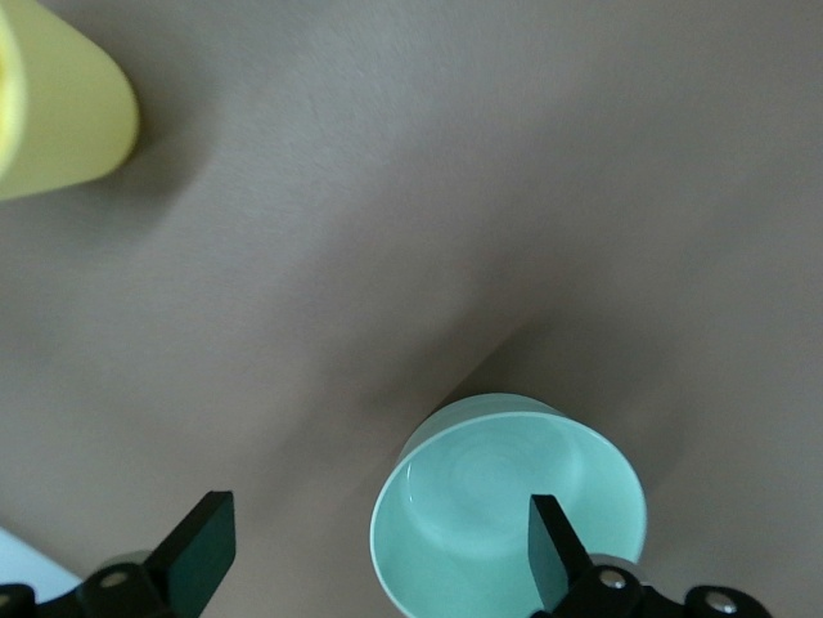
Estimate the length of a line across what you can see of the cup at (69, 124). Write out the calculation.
Real size ≈ 5.0 cm
Endpoints: (69, 26), (69, 184)
Apparent size = 184 − 26 = 158 px
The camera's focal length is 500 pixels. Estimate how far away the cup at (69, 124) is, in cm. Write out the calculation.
Distance from the camera = focal length × real size / apparent size = 500 × 5.0 / 158 = 15.8 cm
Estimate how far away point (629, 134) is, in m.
0.209
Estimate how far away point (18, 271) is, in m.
0.216
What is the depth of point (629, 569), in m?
0.109
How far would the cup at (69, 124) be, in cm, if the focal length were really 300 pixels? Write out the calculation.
Distance from the camera = focal length × real size / apparent size = 300 × 5.0 / 158 = 9.5 cm
